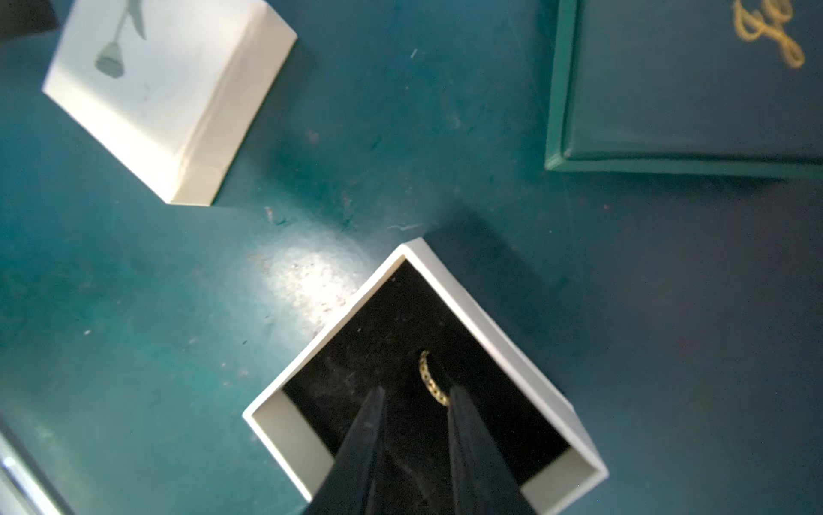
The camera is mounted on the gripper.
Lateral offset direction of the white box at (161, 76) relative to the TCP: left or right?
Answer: Left, I think.
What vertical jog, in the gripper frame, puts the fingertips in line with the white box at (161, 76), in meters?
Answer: Shift 0.093 meters up.
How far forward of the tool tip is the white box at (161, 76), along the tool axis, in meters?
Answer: Estimated 0.065 meters.
